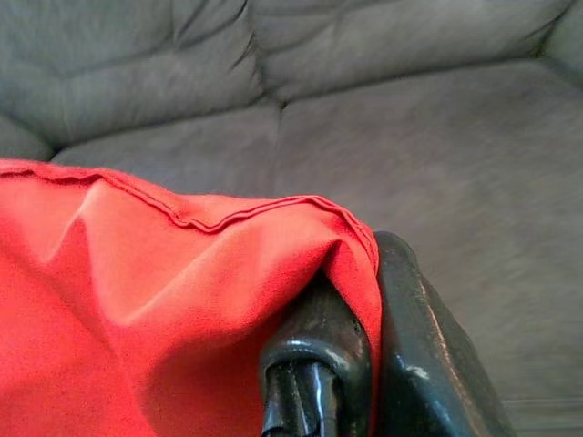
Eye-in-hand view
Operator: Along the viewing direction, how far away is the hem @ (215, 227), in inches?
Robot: 2.8 inches
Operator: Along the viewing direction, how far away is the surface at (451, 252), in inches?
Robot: 14.6 inches
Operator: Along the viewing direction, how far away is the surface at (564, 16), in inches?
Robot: 22.3 inches
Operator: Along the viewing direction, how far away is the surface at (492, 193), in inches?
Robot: 15.7 inches
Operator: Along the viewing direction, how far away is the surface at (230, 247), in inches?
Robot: 2.6 inches
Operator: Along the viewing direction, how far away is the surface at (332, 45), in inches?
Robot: 24.2 inches
